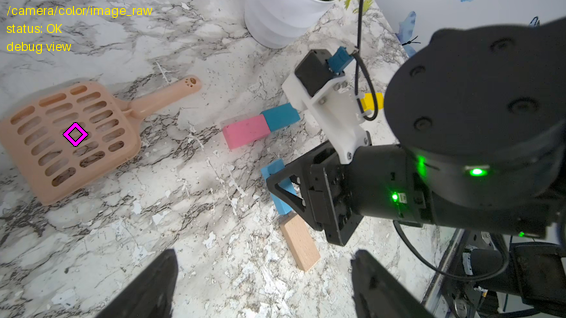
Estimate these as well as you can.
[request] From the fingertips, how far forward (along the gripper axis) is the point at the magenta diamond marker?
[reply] The remaining forward travel before the fingers are even with the point at the magenta diamond marker is 12.2 centimeters.
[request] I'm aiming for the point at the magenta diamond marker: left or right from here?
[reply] In the photo, the point at the magenta diamond marker is found to the left of the gripper.
